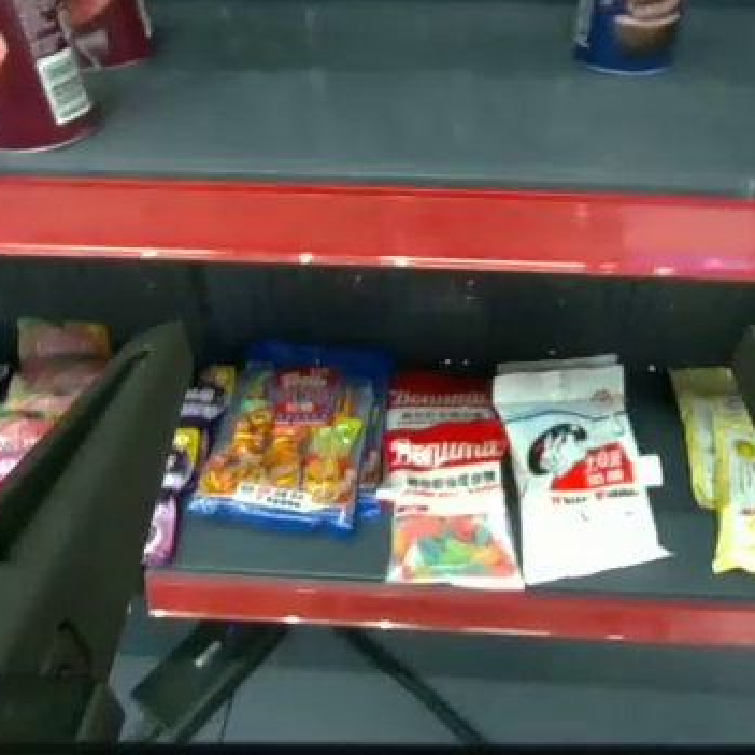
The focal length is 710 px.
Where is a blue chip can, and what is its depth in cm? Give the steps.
Pixel: (642, 20)
Edge pixels: (577, 26), (678, 26)
Size in pixels = 678 − 577 = 101 px
Real size ≈ 6.3 cm
Distance = focal length × real size ÷ size in pixels = 710 × 6.3 ÷ 101 = 44.3 cm
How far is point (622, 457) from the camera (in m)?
0.69
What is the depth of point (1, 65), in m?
0.35
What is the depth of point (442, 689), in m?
0.97
